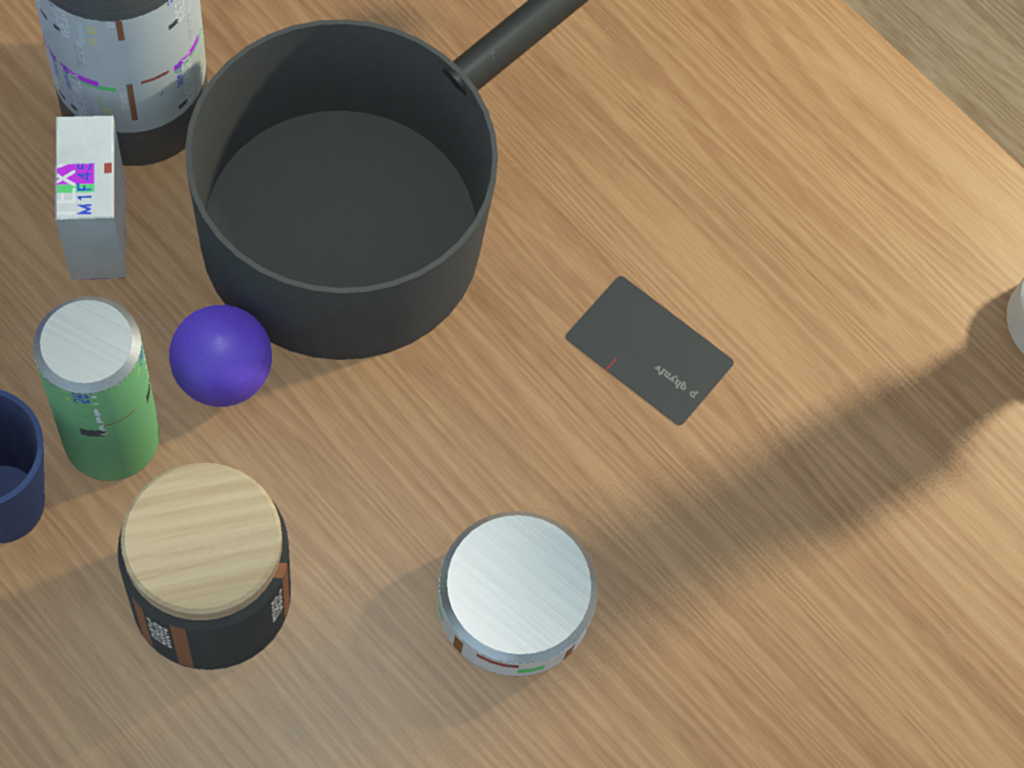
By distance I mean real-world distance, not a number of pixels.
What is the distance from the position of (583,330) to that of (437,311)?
0.294 ft

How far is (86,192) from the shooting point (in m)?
1.098

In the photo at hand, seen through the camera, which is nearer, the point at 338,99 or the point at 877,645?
the point at 877,645

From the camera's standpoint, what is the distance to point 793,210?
48.04 inches

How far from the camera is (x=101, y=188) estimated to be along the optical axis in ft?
3.609

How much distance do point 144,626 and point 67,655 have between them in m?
0.061

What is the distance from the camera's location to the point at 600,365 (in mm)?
1169

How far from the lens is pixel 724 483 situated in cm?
114.8

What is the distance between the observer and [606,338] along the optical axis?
117.6 centimetres

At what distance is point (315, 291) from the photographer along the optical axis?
3.506ft

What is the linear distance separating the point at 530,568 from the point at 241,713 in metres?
0.172

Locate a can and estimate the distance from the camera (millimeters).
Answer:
(516, 593), 1075 millimeters

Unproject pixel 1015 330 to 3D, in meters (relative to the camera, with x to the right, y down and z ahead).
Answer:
(0.296, -0.031, 1.188)

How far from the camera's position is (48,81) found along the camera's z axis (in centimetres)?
121.1

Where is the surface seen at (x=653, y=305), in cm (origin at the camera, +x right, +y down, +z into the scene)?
(8.3, -4.6, 118.6)

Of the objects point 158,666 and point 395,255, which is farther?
point 395,255

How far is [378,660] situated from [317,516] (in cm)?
8.9

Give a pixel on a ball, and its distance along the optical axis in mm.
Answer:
(220, 355), 1093 mm
